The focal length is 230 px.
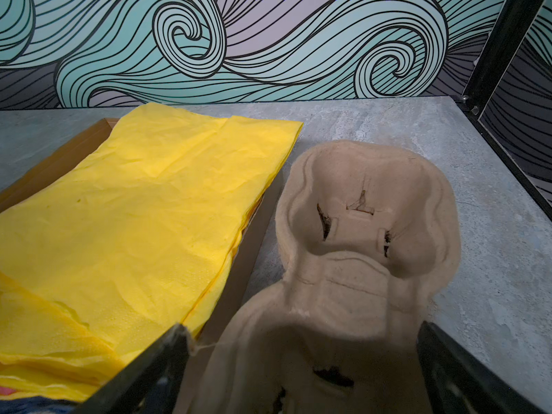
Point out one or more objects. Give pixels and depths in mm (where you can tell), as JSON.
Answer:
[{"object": "tan pulp carrier", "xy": [365, 222], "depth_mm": 174}, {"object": "shallow brown tray", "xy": [247, 250]}]

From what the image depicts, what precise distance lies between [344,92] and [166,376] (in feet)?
1.431

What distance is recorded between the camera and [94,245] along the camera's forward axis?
17.8cm

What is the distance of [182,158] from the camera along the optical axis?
0.228 m

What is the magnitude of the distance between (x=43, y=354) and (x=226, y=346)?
0.344ft

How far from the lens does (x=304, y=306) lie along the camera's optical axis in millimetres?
111

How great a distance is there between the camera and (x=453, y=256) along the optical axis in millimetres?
112

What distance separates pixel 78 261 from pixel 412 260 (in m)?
0.216

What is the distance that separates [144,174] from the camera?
0.730 ft

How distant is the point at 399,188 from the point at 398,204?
0.012 metres

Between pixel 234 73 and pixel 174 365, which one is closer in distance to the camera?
pixel 174 365

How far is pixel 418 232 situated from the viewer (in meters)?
0.136

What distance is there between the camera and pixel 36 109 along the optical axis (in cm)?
45.8

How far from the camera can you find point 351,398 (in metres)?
0.111

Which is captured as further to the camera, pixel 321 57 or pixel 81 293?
pixel 321 57

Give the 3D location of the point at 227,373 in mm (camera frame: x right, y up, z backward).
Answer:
(-18, -59, -92)

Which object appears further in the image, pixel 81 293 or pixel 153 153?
pixel 153 153

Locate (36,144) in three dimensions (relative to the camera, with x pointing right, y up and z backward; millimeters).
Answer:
(-343, 85, -370)
